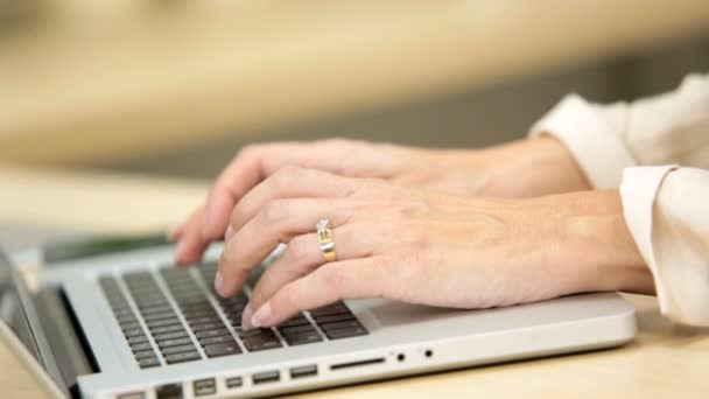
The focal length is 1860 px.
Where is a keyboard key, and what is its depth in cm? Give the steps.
Position in the image: (345, 333)
Edge pixels: (325, 334), (366, 330)
Span in the image = √((366 − 325)² + (334 − 330)²) = 41 px
Physical span ≈ 1.8 cm
Depth = focal length × physical span ÷ span in the image = 1860 × 1.8 ÷ 41 = 81.7 cm
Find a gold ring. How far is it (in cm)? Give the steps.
Position in the image: (325, 239)
Edge pixels: (322, 219), (330, 260)
Span in the image = √((330 − 322)² + (260 − 219)²) = 42 px
Physical span ≈ 1.9 cm
Depth = focal length × physical span ÷ span in the image = 1860 × 1.9 ÷ 42 = 84.1 cm
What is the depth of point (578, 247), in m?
0.818
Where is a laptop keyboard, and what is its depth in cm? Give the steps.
Position in the image: (206, 322)
Edge pixels: (111, 306), (365, 334)
Span in the image = √((365 − 111)² + (334 − 306)²) = 256 px
Physical span ≈ 11.6 cm
Depth = focal length × physical span ÷ span in the image = 1860 × 11.6 ÷ 256 = 84.3 cm
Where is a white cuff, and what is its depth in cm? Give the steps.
Position in the image: (643, 217)
Edge pixels: (638, 168), (662, 313)
Span in the image = √((662 − 638)² + (313 − 168)²) = 147 px
Physical span ≈ 6.4 cm
Depth = focal length × physical span ÷ span in the image = 1860 × 6.4 ÷ 147 = 81.0 cm
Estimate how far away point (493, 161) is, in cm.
103.5
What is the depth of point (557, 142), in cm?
104.3
